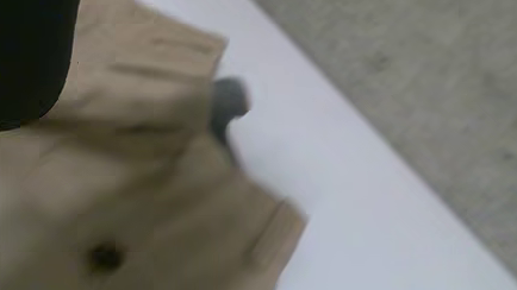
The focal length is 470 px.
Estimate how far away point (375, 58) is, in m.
0.639
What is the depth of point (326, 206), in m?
0.428
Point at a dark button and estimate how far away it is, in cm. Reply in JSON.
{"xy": [105, 256], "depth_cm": 25.5}
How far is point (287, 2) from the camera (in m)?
0.680
